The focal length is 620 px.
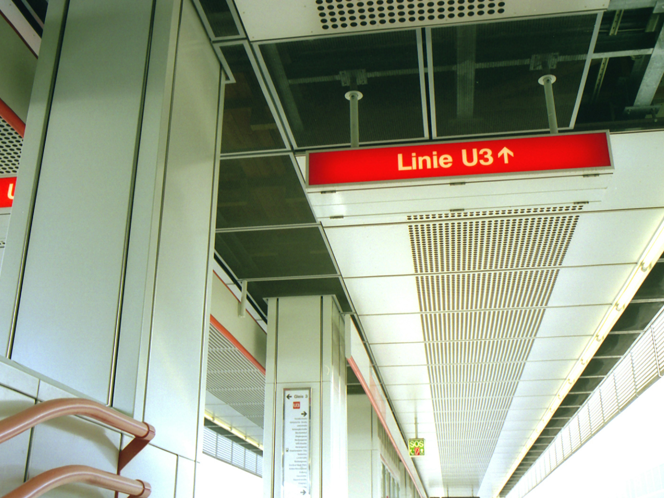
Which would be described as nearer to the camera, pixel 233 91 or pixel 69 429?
pixel 69 429

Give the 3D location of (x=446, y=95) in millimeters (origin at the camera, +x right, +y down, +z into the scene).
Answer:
(720, -969, 3907)

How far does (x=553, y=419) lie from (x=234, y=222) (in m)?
11.1

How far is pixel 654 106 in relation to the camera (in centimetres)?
414

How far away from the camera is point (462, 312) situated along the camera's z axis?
7.30 metres

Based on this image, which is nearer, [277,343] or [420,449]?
[277,343]

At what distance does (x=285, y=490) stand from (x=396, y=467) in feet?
34.9

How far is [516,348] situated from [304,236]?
14.1 ft

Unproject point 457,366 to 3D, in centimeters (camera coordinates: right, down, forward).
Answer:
(189, 178, 934)

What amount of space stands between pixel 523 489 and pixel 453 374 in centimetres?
2151

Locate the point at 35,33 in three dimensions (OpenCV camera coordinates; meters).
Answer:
(-1.66, -1.20, 3.41)

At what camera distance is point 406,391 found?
35.0 feet

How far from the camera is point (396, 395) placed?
36.0 feet

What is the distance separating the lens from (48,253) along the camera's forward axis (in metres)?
2.52

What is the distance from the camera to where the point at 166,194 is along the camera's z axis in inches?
109

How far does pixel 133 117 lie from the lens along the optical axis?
2.74 m

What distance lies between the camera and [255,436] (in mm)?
13815

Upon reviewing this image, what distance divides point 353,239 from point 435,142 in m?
2.05

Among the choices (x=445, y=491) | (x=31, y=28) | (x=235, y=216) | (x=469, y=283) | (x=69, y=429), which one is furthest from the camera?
(x=445, y=491)

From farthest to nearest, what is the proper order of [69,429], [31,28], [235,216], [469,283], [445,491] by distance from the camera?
1. [445,491]
2. [469,283]
3. [235,216]
4. [31,28]
5. [69,429]

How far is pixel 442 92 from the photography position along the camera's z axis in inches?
153

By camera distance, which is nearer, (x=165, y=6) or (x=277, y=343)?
(x=165, y=6)

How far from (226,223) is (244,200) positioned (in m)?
0.48
